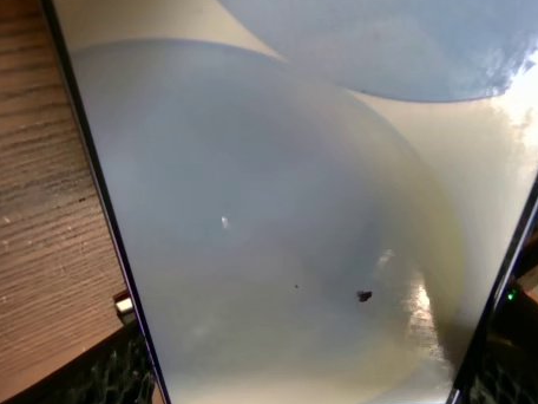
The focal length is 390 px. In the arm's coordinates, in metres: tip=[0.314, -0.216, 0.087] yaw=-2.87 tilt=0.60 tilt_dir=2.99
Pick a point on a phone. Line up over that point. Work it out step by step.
Phone: at (325, 128)
Where the gripper would land: (313, 341)
Gap right in the picture ≈ 0.002 m
Gap up in the picture ≈ 0.058 m
Picture right, in the arm's axes = (cos(yaw), sin(yaw)) = (cos(-2.87), sin(-2.87)) = (-0.963, -0.268)
Picture up, in the arm's axes = (-sin(yaw), cos(yaw)) = (0.268, -0.963)
Move = gap right × picture right + gap up × picture up = 0.002 × (-0.963, -0.268) + 0.058 × (0.268, -0.963) = (0.014, -0.056) m
Target = tip + move = (0.314, -0.216) + (0.014, -0.056) = (0.328, -0.272) m
Distance to move = √(0.014² + (-0.056)²) = 0.058 m
Lined up to begin with (within 0.02 m)? 0.058 ≥ 0.02, so no
